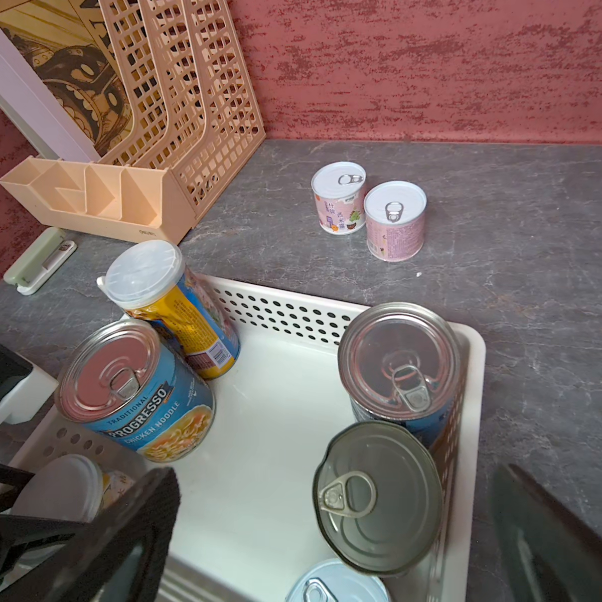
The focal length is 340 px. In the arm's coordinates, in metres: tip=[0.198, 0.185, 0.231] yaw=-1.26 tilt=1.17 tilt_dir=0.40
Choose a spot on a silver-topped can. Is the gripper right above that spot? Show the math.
Silver-topped can: at (399, 352)
Going straight down, the gripper lands at: (370, 541)
Offset right in the image: about 0.029 m
Offset up in the image: about 0.104 m
Image right, in the arm's axes = (cos(yaw), sin(yaw)) = (cos(-1.26), sin(-1.26)) = (0.306, -0.952)
Image up, in the arm's axes = (-sin(yaw), cos(yaw)) = (0.952, 0.306)
Move = offset right * image right + offset up * image up = 0.029 * (0.306, -0.952) + 0.104 * (0.952, 0.306) = (0.108, 0.004) m
Target = tip + move = (0.198, 0.185) + (0.108, 0.004) = (0.306, 0.189) m
Distance to move = sqrt(0.108^2 + 0.004^2) = 0.108 m
Lined up (within 0.02 m)? 0.108 >= 0.02, so no
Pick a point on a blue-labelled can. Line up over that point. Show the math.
Blue-labelled can: at (131, 392)
Going straight down, the gripper lands at: (370, 541)
Offset right in the image: about -0.175 m
Offset up in the image: about 0.090 m
Image right, in the arm's axes = (cos(yaw), sin(yaw)) = (cos(-1.26), sin(-1.26)) = (0.306, -0.952)
Image up, in the arm's axes = (-sin(yaw), cos(yaw)) = (0.952, 0.306)
Move = offset right * image right + offset up * image up = -0.175 * (0.306, -0.952) + 0.090 * (0.952, 0.306) = (0.032, 0.194) m
Target = tip + move = (0.198, 0.185) + (0.032, 0.194) = (0.230, 0.379) m
Distance to move = sqrt(0.032^2 + 0.194^2) = 0.197 m
Already lined up (within 0.02 m)? 0.197 >= 0.02, so no
